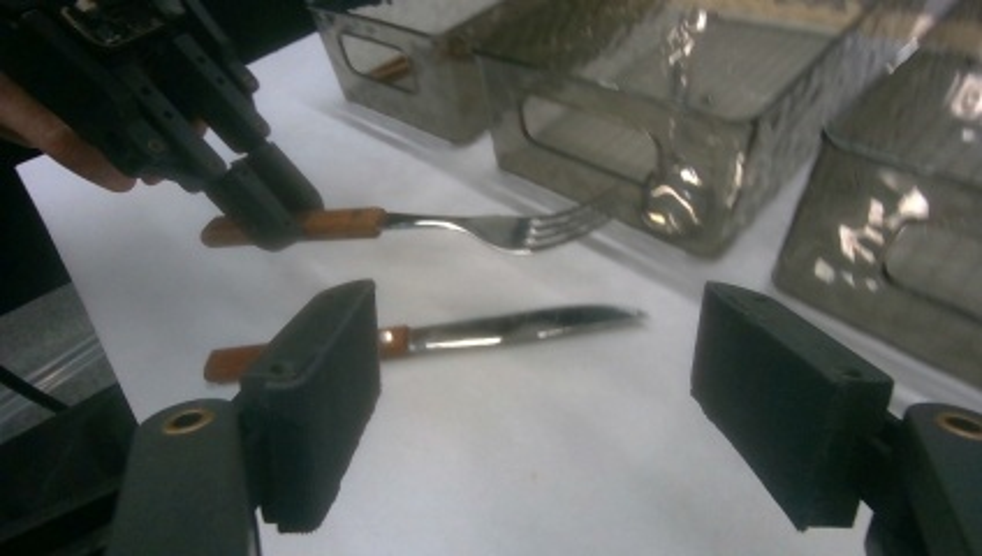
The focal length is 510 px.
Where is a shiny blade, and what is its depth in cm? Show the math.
Position in the image: (547, 323)
Endpoints: (410, 343), (639, 310)
Apparent size = √((639 − 410)² + (343 − 310)²) = 231 px
Real size ≈ 10.6 cm
Distance = focal length × real size / apparent size = 510 × 10.6 / 231 = 23.4 cm
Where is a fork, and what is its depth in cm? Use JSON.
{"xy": [332, 223], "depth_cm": 22.4}
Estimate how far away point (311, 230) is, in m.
0.228
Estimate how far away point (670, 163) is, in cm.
21.9
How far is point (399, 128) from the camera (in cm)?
37.4
